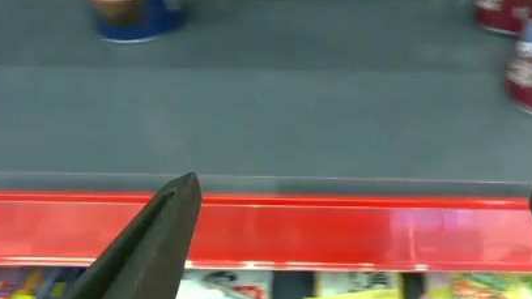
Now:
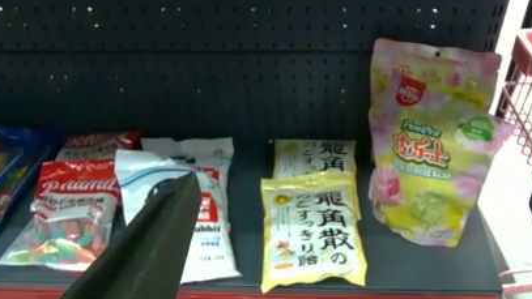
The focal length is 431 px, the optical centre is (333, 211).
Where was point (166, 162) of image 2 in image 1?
[212, 292]
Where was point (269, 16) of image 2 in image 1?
hidden
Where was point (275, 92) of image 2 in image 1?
hidden
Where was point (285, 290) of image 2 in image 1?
out of view
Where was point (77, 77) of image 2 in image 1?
hidden
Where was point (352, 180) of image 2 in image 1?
out of view
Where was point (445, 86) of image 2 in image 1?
hidden
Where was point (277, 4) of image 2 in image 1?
hidden
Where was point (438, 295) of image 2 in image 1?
out of view
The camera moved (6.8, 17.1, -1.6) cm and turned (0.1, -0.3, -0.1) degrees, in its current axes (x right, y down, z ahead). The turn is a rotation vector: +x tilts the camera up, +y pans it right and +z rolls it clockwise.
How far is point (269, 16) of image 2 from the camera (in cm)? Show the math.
In image 1: hidden, so can't triangulate
Depth ≈ 56.5 cm
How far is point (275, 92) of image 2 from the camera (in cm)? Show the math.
In image 1: hidden, so can't triangulate
Depth ≈ 64.1 cm
